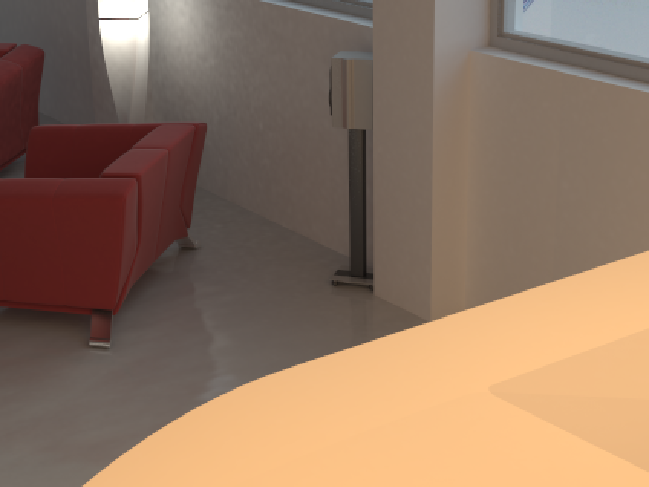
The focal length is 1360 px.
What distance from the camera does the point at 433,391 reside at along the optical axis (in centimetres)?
176

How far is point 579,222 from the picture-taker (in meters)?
5.56

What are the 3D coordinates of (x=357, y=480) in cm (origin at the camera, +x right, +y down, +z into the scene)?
(4, 27, 157)

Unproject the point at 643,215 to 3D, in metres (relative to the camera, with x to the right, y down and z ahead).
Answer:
(1.19, -0.11, 5.28)

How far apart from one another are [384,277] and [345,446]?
473 centimetres

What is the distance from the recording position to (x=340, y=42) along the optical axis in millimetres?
6550

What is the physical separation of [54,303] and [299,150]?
1.67 meters

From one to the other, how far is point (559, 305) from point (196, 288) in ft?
15.2

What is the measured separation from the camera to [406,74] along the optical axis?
5.89 metres

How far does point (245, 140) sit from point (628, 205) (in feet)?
8.76

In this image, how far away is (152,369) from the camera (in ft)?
18.8

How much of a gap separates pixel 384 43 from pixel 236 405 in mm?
4368

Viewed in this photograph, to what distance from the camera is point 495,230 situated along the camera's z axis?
597 cm

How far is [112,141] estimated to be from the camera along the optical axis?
668cm

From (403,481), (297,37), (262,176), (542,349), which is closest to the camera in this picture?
(403,481)

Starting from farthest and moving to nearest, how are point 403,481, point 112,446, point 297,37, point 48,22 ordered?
point 48,22 → point 297,37 → point 112,446 → point 403,481

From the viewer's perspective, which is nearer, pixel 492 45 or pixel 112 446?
pixel 112 446

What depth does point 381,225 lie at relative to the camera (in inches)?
247

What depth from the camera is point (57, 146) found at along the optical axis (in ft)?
22.1

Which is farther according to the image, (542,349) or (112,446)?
(112,446)

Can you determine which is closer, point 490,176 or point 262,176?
point 490,176

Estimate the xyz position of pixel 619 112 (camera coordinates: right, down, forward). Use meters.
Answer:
(1.09, -0.49, 5.26)

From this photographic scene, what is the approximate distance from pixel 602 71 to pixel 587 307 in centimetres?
357
